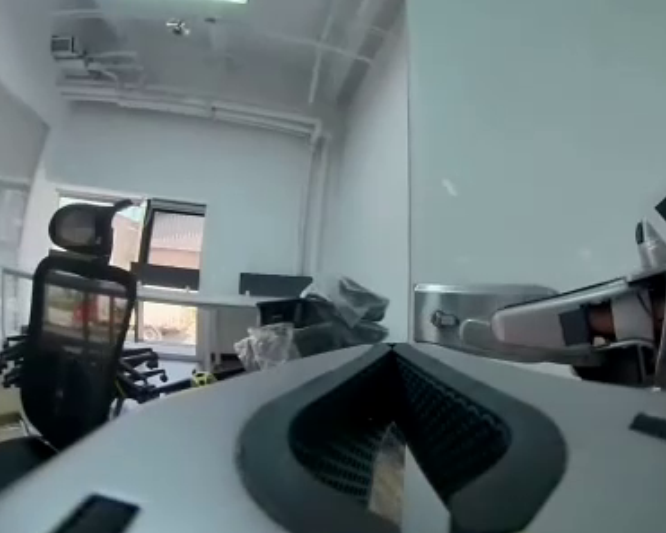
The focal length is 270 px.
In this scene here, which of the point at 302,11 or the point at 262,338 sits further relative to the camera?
the point at 302,11

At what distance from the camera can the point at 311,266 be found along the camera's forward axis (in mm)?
3442

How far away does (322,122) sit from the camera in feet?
10.002

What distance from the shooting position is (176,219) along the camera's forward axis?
3.219 meters

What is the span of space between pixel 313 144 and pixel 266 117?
0.684 m

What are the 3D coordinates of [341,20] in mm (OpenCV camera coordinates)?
(-26, -2461, 2071)

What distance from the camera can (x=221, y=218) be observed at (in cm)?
323.2

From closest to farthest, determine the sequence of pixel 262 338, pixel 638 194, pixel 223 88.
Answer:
pixel 638 194, pixel 262 338, pixel 223 88

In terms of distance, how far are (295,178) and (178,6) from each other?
248.2 cm

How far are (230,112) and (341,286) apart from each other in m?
2.795

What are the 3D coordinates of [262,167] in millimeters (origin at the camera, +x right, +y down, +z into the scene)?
(-922, -1223, 3310)

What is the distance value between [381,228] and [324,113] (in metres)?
2.329

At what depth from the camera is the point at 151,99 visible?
2683 mm

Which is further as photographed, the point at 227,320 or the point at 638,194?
the point at 227,320

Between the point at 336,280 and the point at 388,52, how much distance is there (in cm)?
220.1

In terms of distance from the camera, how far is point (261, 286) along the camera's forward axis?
314.7 centimetres

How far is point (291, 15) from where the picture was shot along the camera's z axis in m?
2.129

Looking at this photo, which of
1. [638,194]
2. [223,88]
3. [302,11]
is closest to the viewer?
[638,194]

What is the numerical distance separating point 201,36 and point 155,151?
1512 mm

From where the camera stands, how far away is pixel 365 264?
2.298m

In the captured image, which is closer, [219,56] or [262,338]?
[262,338]

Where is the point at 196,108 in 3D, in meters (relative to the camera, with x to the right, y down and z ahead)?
(-1.737, -1.819, 2.862)

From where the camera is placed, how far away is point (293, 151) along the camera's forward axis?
3.381m
